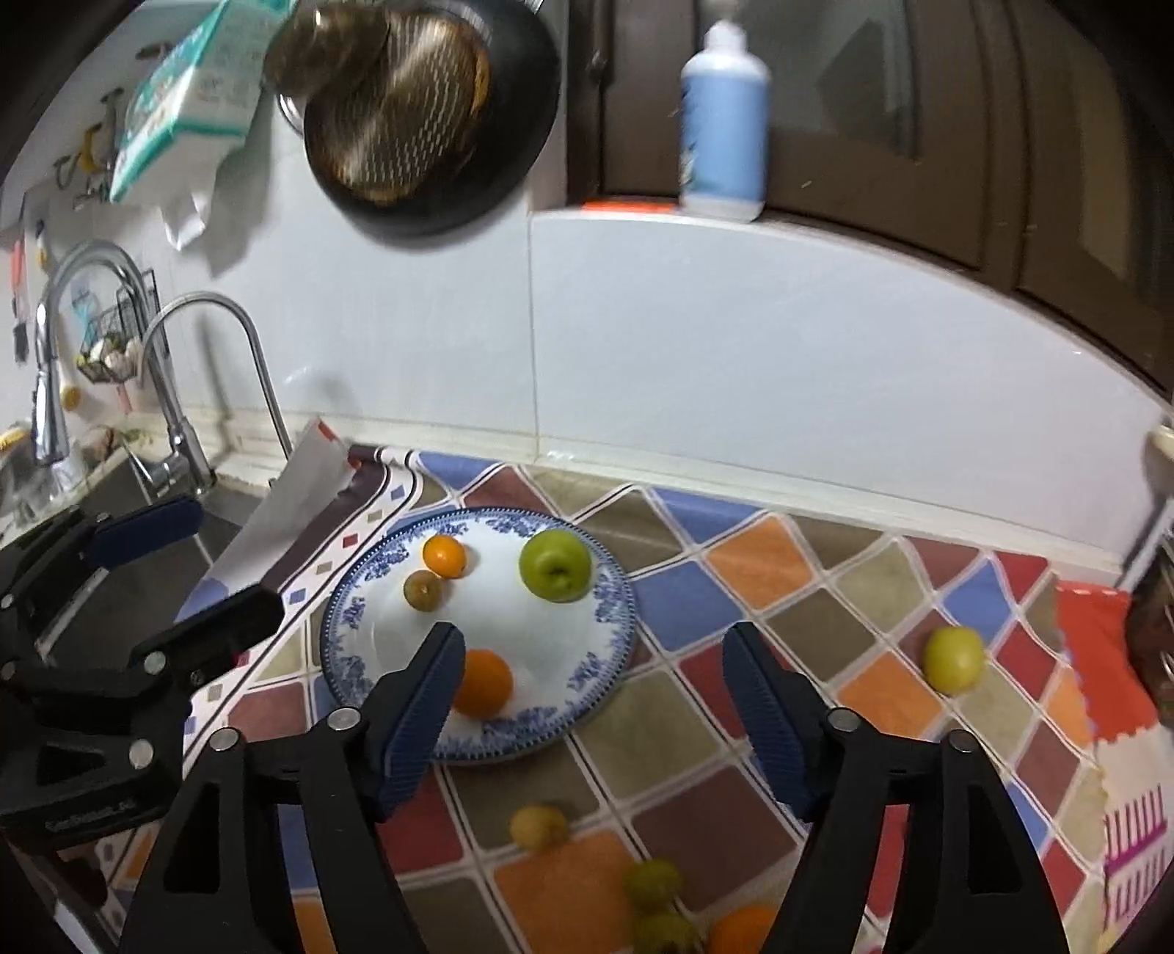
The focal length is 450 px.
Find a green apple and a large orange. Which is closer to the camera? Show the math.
Green apple: at (556, 561), depth ≈ 29.1 cm
Large orange: at (486, 684), depth ≈ 22.7 cm
Compare the depths: 22.7 < 29.1
Closer: large orange
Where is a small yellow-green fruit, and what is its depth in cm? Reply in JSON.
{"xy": [536, 826], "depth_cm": 17.2}
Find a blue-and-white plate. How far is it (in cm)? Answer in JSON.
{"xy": [564, 654], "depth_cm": 27.4}
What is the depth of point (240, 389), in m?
0.46
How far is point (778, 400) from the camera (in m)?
0.31
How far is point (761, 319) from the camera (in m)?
0.28
